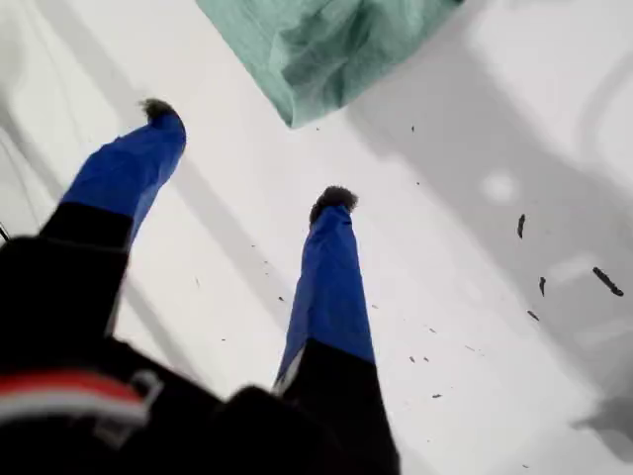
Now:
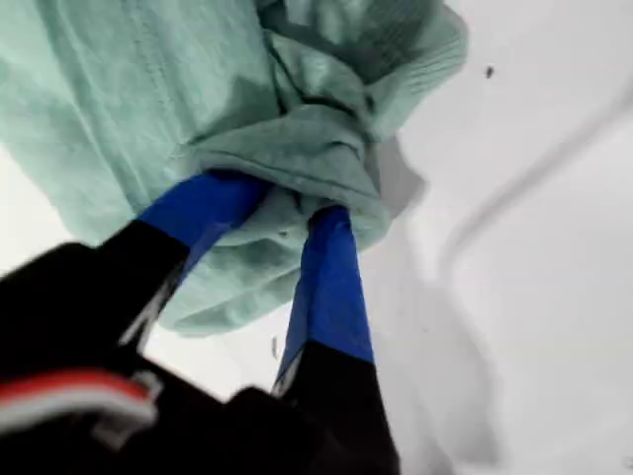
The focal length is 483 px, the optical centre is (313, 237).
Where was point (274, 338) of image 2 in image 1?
[535, 229]
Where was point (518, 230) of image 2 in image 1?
out of view
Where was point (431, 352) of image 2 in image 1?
out of view
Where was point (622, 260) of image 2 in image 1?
out of view
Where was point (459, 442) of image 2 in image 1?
out of view
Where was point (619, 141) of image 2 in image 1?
out of view
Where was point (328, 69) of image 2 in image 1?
out of view
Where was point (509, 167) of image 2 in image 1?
out of view
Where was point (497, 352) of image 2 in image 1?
out of view
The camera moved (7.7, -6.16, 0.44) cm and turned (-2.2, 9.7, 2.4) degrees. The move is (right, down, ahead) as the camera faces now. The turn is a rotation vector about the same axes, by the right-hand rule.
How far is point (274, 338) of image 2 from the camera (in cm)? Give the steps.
Match in image 1: (535, 229)
Lens distortion: small
With the camera's turn undone = (535, 229) rotated by (2.2, -9.7, -2.4) degrees = (442, 204)
Disparity in x = 442 - 274 = 168 px
Pixels from centre = 442 - 313 = 129 px
Depth = (focal length × move right - pixels from centre × move ahead) / disparity = (483 × 7.7 - 129 × 0.44) / 168 = (3719.1 - 56.76) / 168 = 3662.34 / 168 = 21.8 cm
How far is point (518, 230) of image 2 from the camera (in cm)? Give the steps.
Match in image 1: out of view, so can't triangulate
Estimated depth ≈ 15.7 cm
